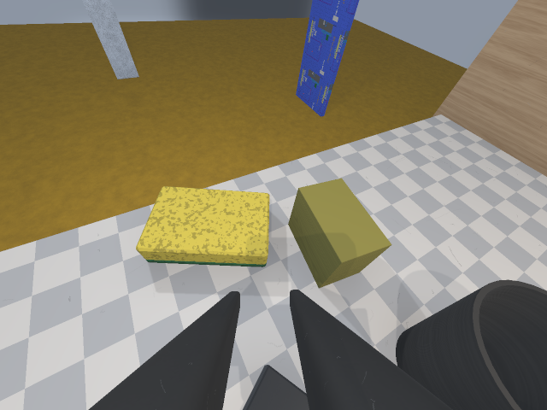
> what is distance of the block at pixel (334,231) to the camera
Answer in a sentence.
The block at pixel (334,231) sits 6.6 inches from the camera.
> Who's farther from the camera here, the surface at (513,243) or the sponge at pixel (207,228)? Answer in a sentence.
Comparing the sponge at pixel (207,228) and the surface at (513,243), the more distant object is the surface at (513,243).
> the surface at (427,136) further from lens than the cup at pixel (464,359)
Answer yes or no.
yes
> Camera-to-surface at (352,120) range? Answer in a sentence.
The distance from the camera to the surface at (352,120) is 79.8 inches.
